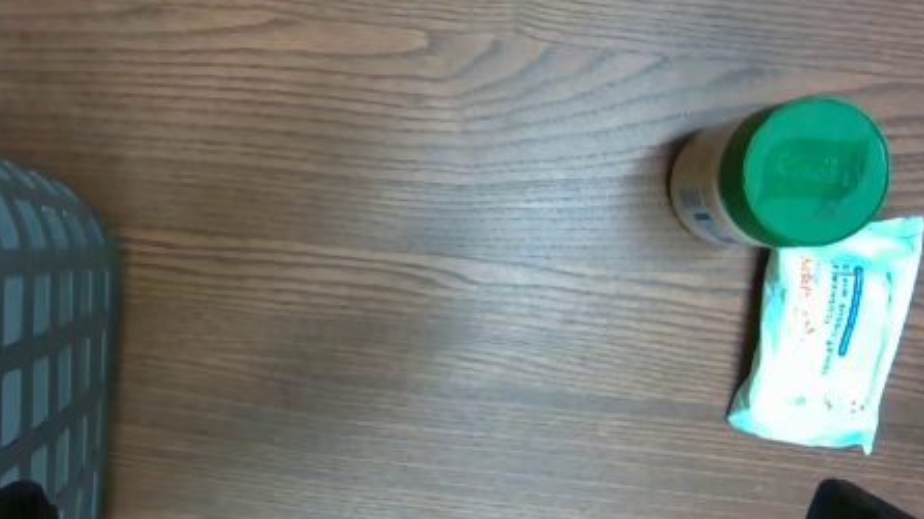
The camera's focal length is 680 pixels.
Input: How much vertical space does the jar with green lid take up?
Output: 86 mm
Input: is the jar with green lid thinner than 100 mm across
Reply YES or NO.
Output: YES
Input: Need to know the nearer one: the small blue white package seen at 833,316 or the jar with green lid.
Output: the jar with green lid
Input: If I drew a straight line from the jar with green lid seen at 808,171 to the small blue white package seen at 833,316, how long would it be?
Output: 105 mm
